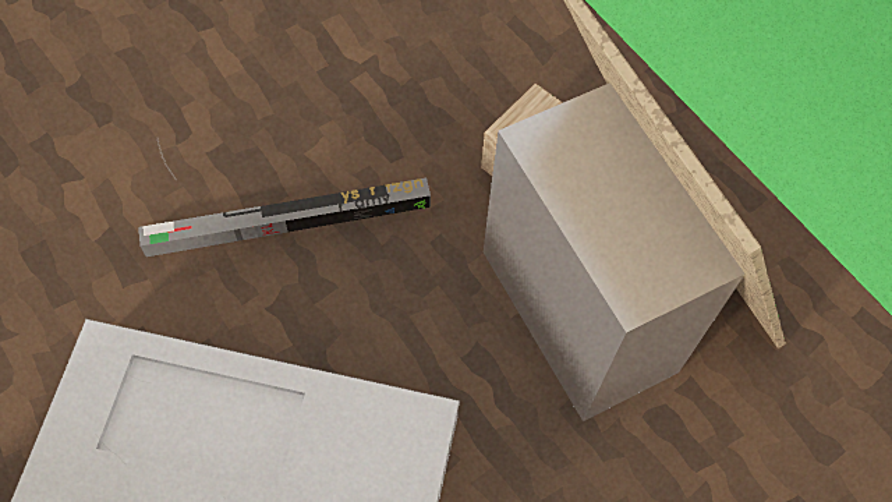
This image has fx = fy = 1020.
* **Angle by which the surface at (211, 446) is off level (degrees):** 0 degrees
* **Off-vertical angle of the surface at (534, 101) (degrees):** 90 degrees
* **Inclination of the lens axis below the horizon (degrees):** 63 degrees
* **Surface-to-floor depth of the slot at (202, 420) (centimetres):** 0.4 centimetres
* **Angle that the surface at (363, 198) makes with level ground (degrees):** 1 degree
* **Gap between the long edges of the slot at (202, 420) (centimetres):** 4.5 centimetres
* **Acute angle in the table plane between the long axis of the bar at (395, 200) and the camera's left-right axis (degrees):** 12 degrees
